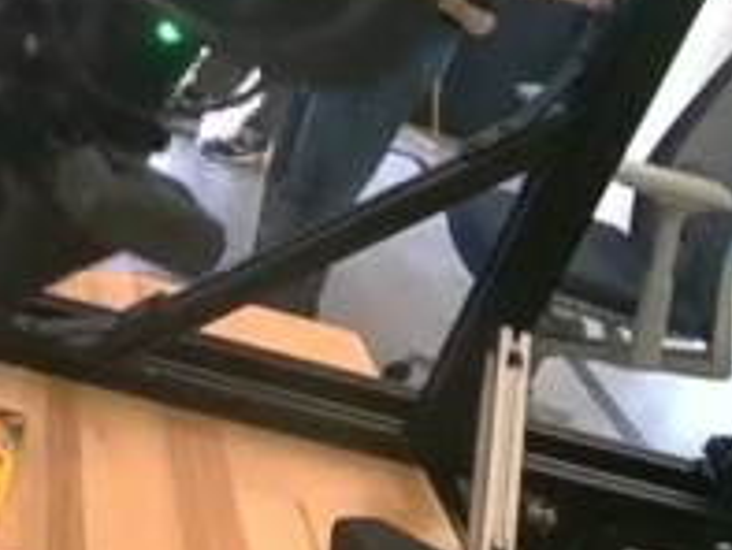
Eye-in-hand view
what depth is the table at pixel [146, 525] at
Report lengths in inches. 24.1 in.
Determine the distance from the surface at [9, 91] to the table at pixel [146, 525]. Report lengths in inches. 11.0 in.
Give me the depth of the surface at [707, 392]. Report lengths in inches. 146.1 in.
Give me the depth of the surface at [313, 492]. Report lengths in inches. 28.2 in.
Camera-to-surface at [730, 254] range in inches? 102.5 in.
is the camera less than 8.8 in away from the surface at [24, 83] No.
How much distance separates the camera from the surface at [577, 406] in inches? 130.4 in.
